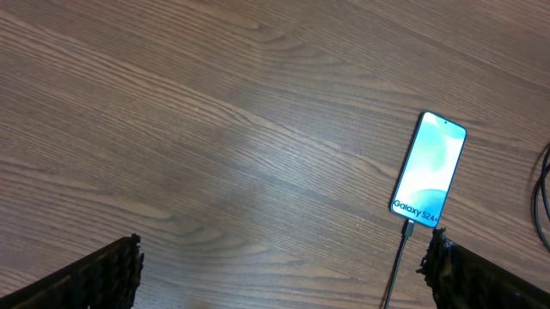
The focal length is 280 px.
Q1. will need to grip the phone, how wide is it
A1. Around 7.4 centimetres

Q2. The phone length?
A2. Around 15.5 centimetres

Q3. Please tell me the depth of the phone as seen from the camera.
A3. Around 39.9 centimetres

